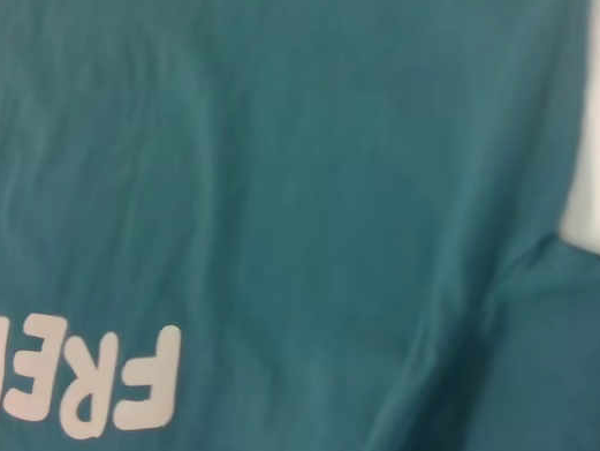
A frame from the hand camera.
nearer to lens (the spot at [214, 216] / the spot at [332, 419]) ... the spot at [332, 419]
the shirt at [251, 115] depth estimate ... 35.5 cm
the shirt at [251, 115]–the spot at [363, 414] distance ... 16.0 cm
